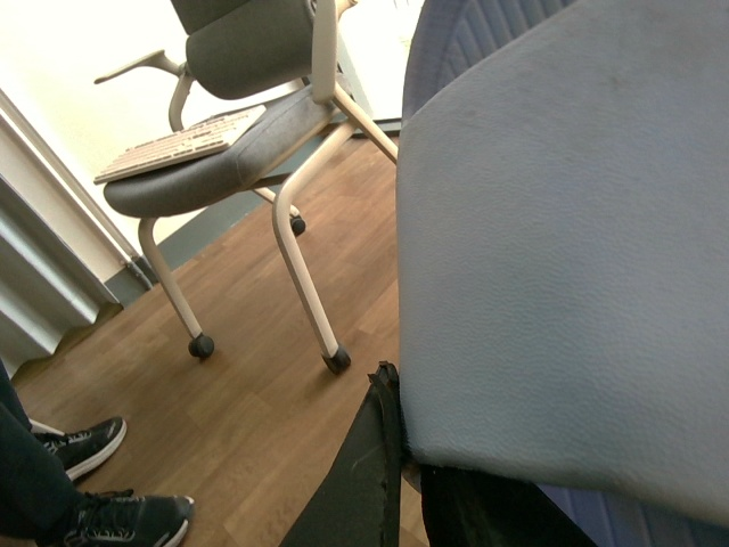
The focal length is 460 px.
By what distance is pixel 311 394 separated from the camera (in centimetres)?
89.5

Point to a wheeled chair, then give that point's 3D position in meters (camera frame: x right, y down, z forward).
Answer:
(245,160), at (-0.179, -0.182, 0.688)

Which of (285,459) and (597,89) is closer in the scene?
(597,89)

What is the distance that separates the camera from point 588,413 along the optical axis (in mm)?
58

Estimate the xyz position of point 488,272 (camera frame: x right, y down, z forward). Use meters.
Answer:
(0.019, -0.001, 0.068)

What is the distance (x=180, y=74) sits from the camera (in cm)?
95.6

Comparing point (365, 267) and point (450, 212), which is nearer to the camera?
point (450, 212)

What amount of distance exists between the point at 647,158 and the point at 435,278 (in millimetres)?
34

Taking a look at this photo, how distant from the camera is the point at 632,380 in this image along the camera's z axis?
5.6cm

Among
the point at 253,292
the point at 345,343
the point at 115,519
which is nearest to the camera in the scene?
the point at 115,519

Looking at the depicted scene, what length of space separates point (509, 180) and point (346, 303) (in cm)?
101.3

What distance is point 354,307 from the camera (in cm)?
105.5

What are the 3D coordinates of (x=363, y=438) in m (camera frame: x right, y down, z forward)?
(0.000, 0.025, 0.072)

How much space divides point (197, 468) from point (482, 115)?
952 mm

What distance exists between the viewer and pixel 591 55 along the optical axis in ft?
0.212

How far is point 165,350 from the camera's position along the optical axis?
50.12 inches

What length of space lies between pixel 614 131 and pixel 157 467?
1046 mm

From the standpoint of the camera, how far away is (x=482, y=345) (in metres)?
0.067

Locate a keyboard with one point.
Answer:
(182, 143)
